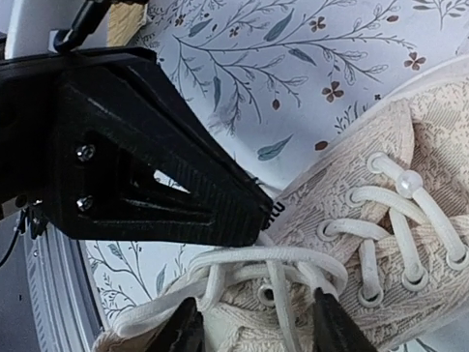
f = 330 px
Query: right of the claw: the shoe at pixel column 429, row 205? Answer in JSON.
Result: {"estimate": true}
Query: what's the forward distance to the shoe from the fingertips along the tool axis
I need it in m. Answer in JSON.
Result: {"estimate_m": 0.014}
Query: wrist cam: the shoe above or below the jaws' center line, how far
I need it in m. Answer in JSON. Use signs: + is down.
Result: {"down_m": -0.028}
